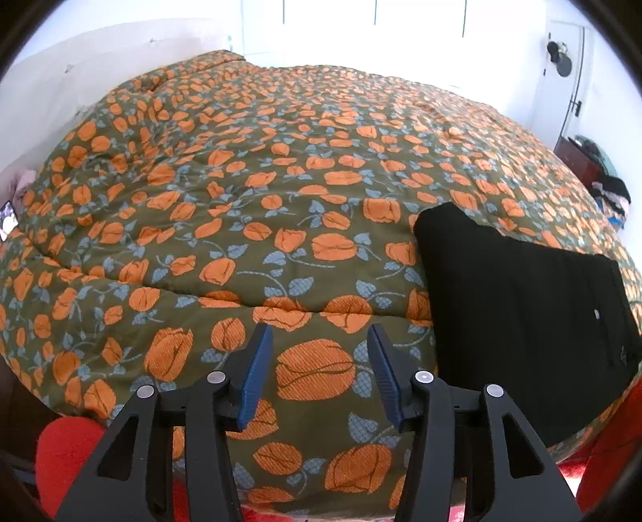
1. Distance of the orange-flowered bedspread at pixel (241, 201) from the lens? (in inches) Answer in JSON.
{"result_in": 11.8}
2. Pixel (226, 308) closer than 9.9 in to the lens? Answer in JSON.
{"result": true}
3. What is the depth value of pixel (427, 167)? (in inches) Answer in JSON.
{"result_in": 15.1}
